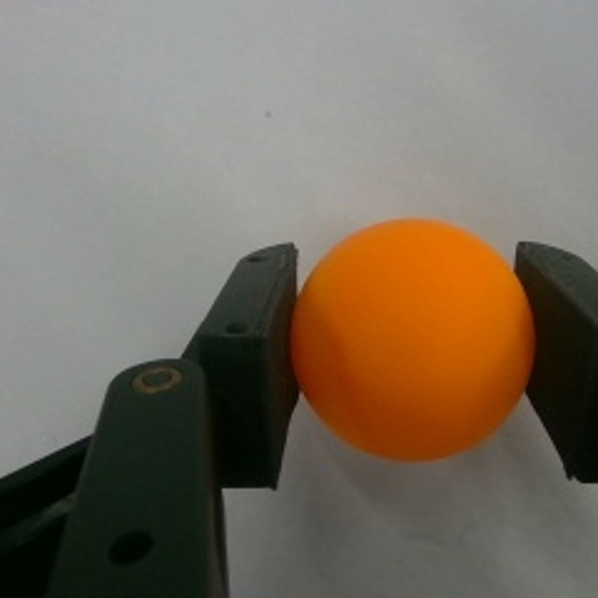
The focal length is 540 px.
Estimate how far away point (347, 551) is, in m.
0.115
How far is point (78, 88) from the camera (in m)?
0.128
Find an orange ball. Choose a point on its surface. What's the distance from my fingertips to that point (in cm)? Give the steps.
Where the fingertips would meet: at (410, 330), depth ≈ 11.2 cm
Orange ball: at (409, 317), depth ≈ 8.5 cm
Forward = object depth − fingertip depth = 8.5 − 11.2 = -2.7 cm
Right of the fingertips ≈ -0.2 cm
Down from the fingertips ≈ -0.4 cm
Distance = √(forward² + right² + down²) = √((-2.7)² + (-0.2)² + (-0.4)²) = 2.7 cm
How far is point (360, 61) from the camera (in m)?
0.126
